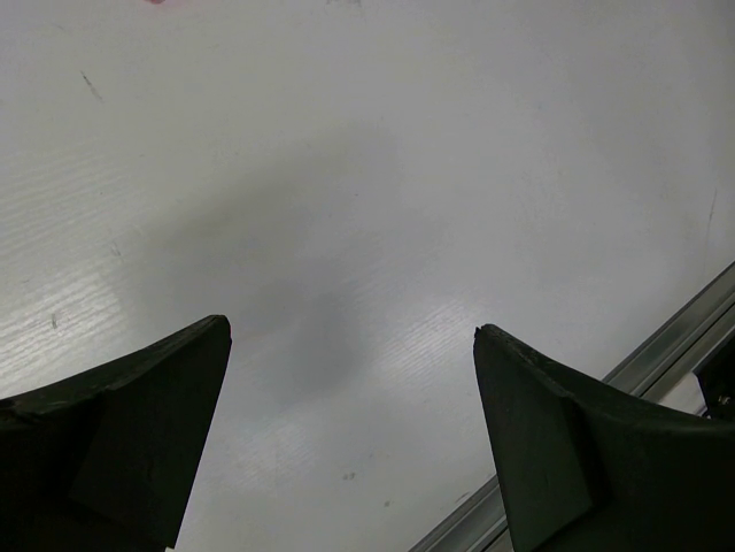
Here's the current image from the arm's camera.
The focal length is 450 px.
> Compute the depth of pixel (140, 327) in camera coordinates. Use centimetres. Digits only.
26.5
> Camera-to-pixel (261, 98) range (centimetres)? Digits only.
29.0
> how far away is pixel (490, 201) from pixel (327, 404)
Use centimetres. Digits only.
20.4
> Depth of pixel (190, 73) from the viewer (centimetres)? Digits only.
27.2
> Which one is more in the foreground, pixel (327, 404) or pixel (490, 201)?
pixel (327, 404)
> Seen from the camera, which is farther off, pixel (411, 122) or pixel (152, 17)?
pixel (411, 122)
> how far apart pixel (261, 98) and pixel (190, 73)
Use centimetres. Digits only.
4.4
